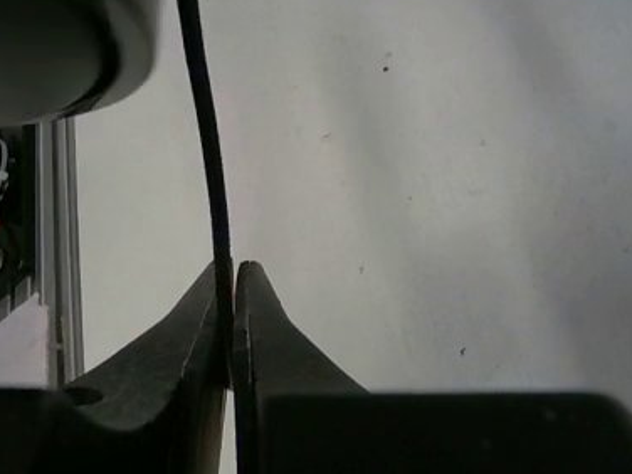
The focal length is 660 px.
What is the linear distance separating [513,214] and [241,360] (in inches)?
6.35

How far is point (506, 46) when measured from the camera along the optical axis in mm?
248

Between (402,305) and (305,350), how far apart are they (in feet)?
0.525

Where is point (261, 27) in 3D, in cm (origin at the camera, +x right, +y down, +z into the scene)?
(-3.0, -11.4, 35.2)

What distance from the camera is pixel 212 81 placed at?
0.370 m

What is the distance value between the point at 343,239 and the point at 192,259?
0.100 metres

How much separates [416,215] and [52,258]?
300 millimetres

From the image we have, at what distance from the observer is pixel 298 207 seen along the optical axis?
0.983 ft

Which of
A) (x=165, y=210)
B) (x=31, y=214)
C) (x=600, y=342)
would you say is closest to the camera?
(x=600, y=342)

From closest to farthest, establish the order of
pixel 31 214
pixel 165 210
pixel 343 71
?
pixel 343 71, pixel 165 210, pixel 31 214

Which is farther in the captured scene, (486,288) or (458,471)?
(486,288)

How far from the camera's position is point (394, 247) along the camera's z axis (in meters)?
0.260

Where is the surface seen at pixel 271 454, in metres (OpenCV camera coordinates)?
(-0.002, 0.011, 0.032)

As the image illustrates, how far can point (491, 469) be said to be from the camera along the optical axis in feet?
0.108

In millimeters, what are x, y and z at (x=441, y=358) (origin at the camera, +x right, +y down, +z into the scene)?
(43, 42, 235)

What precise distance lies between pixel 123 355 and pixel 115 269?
312 millimetres

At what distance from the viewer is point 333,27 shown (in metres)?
0.314

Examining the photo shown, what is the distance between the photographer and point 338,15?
31.3 centimetres

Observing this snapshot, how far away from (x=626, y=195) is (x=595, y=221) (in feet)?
0.038

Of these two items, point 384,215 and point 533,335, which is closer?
point 533,335

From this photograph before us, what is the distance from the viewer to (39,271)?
454mm

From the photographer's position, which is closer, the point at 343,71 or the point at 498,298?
the point at 498,298

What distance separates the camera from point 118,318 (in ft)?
1.227
